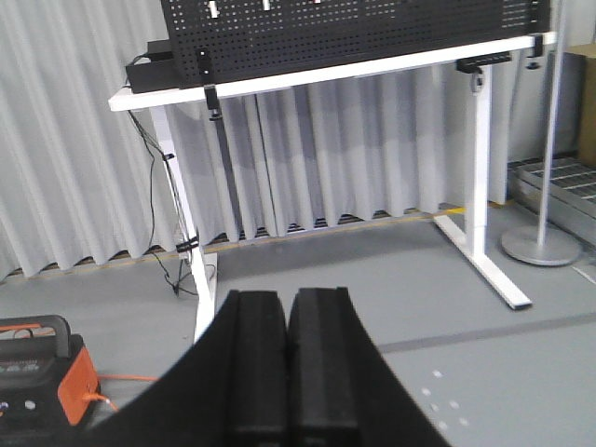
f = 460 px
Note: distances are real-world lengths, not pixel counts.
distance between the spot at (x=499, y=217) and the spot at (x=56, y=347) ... 1.80 m.
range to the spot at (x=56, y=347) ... 1.21 m.
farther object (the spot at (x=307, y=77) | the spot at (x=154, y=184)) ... The spot at (x=154, y=184).
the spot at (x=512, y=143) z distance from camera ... 2.24 m.
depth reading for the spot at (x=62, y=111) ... 1.88 m.
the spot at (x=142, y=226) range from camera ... 2.09 m.
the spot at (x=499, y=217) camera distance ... 2.06 m.
